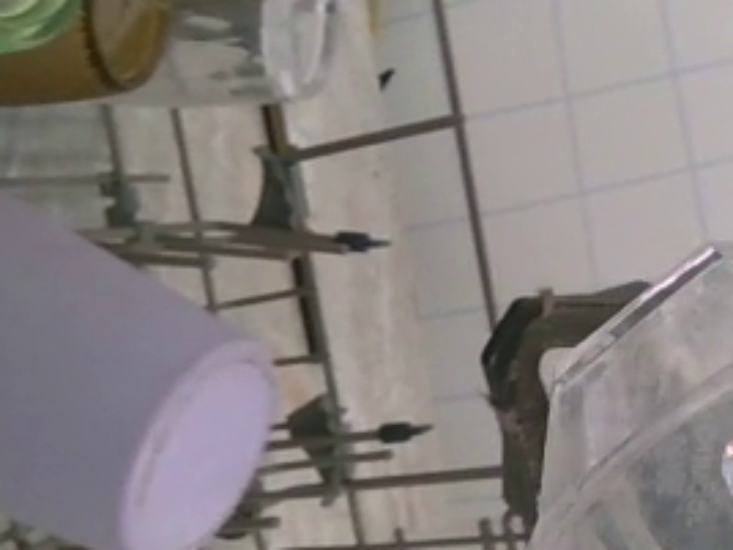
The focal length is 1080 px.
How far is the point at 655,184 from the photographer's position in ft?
2.513

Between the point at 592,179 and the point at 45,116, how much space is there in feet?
1.452

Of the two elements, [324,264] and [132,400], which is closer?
[132,400]

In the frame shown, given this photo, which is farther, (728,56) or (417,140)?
(417,140)

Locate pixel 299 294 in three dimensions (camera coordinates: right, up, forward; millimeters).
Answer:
(-36, -11, 616)

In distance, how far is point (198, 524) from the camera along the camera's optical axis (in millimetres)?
269

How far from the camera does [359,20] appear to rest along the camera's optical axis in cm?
76.3

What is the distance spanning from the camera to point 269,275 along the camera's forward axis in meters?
0.595

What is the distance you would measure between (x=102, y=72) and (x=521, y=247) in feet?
1.764

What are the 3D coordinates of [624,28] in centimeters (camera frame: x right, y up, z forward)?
(18.9, 17.9, 77.3)

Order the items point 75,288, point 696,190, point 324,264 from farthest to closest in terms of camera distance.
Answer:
1. point 696,190
2. point 324,264
3. point 75,288

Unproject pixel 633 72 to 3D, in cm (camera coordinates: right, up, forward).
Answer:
(19.5, 14.7, 77.1)

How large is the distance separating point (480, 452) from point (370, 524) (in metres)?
0.202

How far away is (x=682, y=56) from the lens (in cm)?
75.5

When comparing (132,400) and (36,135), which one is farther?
(36,135)

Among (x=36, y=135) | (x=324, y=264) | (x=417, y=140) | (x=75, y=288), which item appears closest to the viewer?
(x=75, y=288)

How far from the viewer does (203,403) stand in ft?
0.826

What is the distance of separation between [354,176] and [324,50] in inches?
11.97

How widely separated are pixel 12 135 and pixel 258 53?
0.395 feet

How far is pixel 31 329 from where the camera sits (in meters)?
0.254

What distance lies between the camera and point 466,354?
32.68 inches

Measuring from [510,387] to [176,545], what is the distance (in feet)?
0.345

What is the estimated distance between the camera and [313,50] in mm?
401
